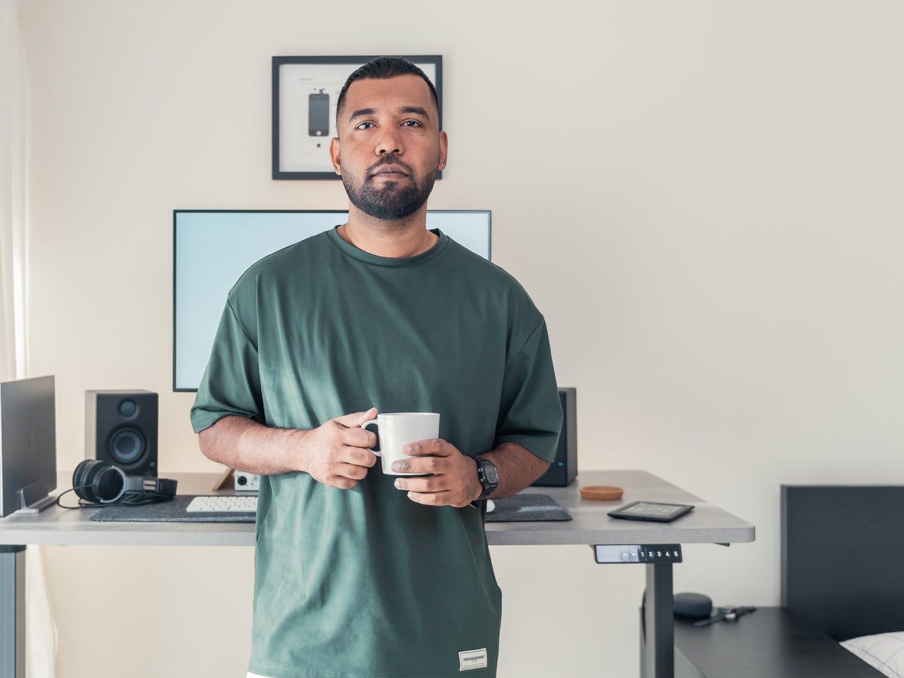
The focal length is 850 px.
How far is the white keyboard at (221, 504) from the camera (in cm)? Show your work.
Opposite edges: (187, 505), (257, 505)
Physical size ≈ 14.9 cm
Size in the image = 257 − 187 = 70 px
Depth = focal length × physical size / size in the image = 850 × 14.9 / 70 = 180.9 cm
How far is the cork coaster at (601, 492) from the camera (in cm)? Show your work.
Opposite edges: (579, 492), (623, 492)
Physical size ≈ 10.0 cm
Size in the image = 623 − 579 = 44 px
Depth = focal length × physical size / size in the image = 850 × 10.0 / 44 = 193.2 cm
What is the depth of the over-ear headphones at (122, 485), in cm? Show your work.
Opposite edges: (72, 479), (176, 490)
Physical size ≈ 23.0 cm
Size in the image = √((176 − 72)² + (490 − 479)²) = 105 px
Depth = focal length × physical size / size in the image = 850 × 23.0 / 105 = 186.2 cm
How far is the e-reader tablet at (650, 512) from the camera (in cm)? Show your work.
Opposite edges: (607, 513), (693, 506)
Physical size ≈ 17.8 cm
Size in the image = √((693 − 607)² + (513 − 506)²) = 86 px
Depth = focal length × physical size / size in the image = 850 × 17.8 / 86 = 175.9 cm
